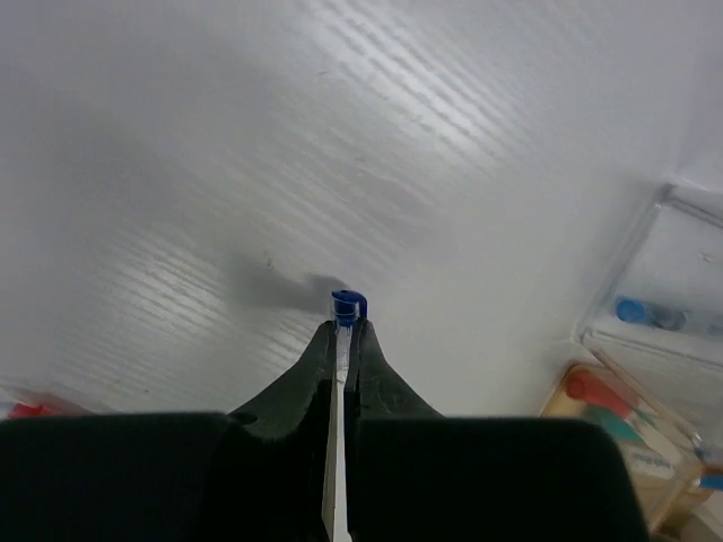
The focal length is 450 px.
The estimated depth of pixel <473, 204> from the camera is 155 mm.
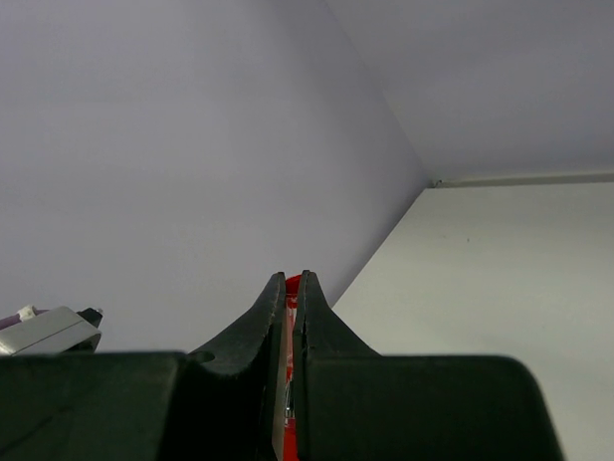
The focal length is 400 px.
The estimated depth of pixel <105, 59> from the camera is 528 mm.
